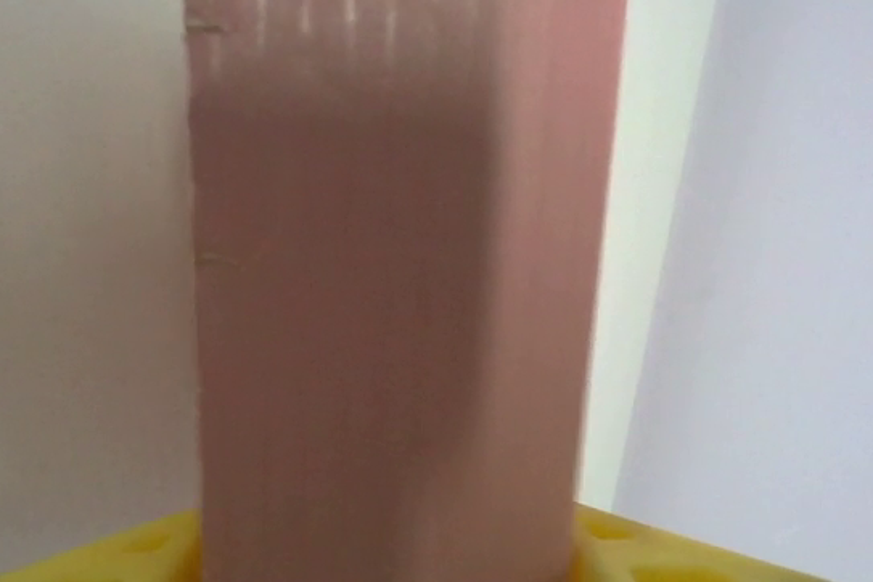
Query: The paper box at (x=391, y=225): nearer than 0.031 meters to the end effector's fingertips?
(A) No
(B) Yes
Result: (A)
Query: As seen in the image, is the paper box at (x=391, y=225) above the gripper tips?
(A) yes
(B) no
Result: (A)
